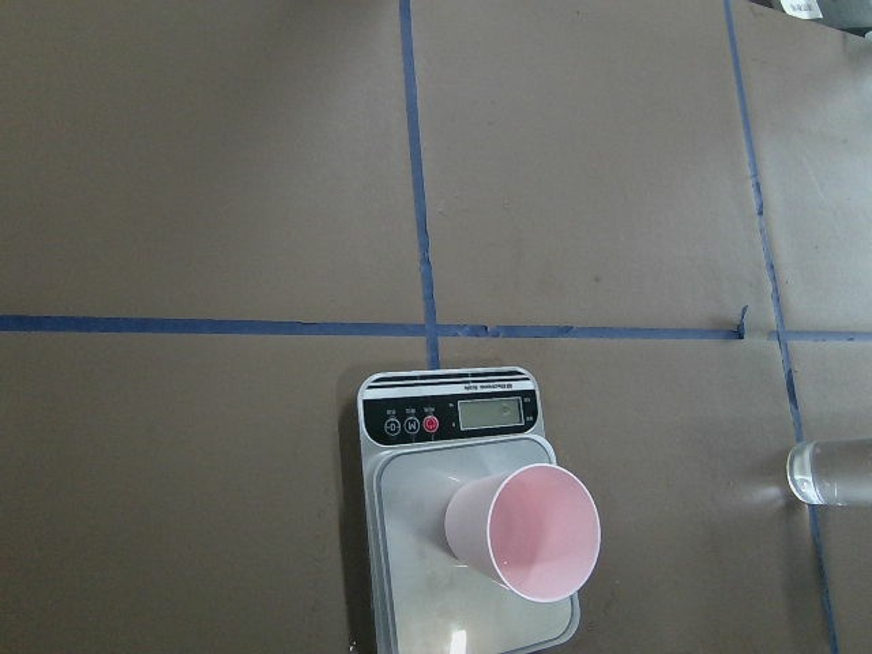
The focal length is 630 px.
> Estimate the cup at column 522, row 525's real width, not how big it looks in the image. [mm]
93 mm
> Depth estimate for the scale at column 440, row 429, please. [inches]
18.2 in
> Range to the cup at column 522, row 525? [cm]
43.0 cm
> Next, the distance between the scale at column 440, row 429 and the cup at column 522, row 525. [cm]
8.7 cm
